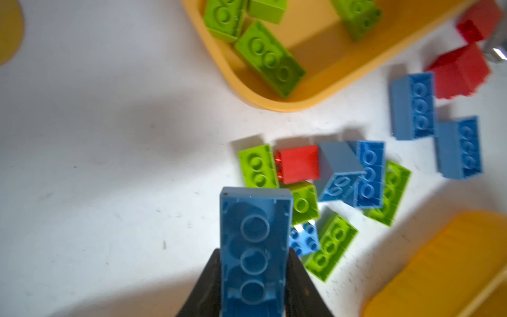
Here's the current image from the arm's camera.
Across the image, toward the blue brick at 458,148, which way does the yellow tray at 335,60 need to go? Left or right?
right
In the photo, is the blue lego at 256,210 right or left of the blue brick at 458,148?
left
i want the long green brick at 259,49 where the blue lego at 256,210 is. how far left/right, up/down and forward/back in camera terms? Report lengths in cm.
0.5 left, then 11.3 down, then 8.2 back
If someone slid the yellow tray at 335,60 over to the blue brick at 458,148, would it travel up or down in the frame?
down
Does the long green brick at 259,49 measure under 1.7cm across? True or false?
False
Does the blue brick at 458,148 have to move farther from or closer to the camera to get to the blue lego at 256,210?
closer
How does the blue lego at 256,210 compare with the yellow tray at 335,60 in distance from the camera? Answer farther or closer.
closer
